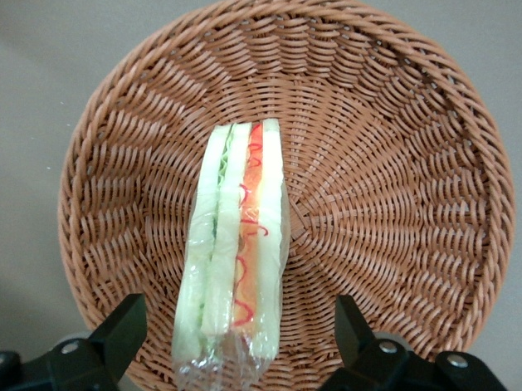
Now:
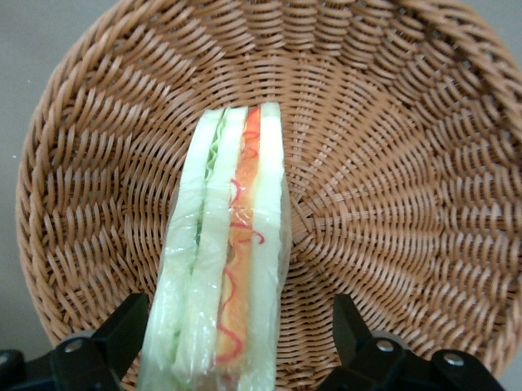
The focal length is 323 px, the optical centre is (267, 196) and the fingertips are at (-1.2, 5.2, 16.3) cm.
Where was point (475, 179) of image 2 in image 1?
[446, 181]
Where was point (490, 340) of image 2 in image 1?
[461, 317]
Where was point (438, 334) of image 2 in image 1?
[419, 315]
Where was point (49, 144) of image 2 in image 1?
[86, 157]
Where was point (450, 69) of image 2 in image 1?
[420, 89]
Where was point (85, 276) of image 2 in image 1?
[114, 270]
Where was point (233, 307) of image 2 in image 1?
[245, 284]
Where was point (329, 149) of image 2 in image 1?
[322, 157]
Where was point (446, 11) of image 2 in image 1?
[414, 43]
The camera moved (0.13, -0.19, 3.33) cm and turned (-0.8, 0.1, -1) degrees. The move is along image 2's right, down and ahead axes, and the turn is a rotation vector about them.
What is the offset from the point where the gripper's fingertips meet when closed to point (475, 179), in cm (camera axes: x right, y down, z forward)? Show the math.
In image 1: (446, 181)
Lens distortion: small
Without the rotation = (446, 181) rotated by (0.8, -0.1, 1) degrees = (446, 180)
Disparity in x = 446 - 475 = -29 px
Pixels from centre = 446 - 267 = 179 px
Depth = (focal length × move right - pixels from centre × move ahead) / disparity = (323 × 0.13 - 179 × 3.33) / (-29) = (41.99 - 596.07) / (-29) = -554.08 / (-29) = 19.1 cm
Right of the camera = (x - centre x) × depth / focal length = (475 - 267) × 19.1 / 323 = 12.3 cm
Down from the camera = (y - centre y) × depth / focal length = (179 - 196) × 19.1 / 323 = -1.0 cm
From the fingertips = (right, down, depth) - fingertips = (12.3, -1.0, 19.1) - (-1.2, 5.2, 16.3) = (13.5, -6.2, 2.8) cm
Between the fingers? no
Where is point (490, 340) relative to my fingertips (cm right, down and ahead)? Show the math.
In image 1: (461, 317)
Lens distortion: small
Without the rotation = (461, 317) rotated by (0.8, -0.1, 1) degrees = (457, 315)
Disparity in x = 457 - 490 = -33 px
Pixels from centre = 457 - 267 = 190 px
Depth = (focal length × move right - pixels from centre × move ahead) / disparity = (323 × 0.13 - 190 × 3.33) / (-33) = (41.99 - 632.7) / (-33) = -590.71 / (-33) = 17.9 cm
Right of the camera = (x - centre x) × depth / focal length = (490 - 267) × 17.9 / 323 = 12.4 cm
Down from the camera = (y - centre y) × depth / focal length = (340 - 196) × 17.9 / 323 = 8.0 cm
From the fingertips = (right, down, depth) - fingertips = (12.4, 8.0, 17.9) - (-1.2, 5.2, 16.3) = (13.6, 2.8, 1.6) cm
Between the fingers? no
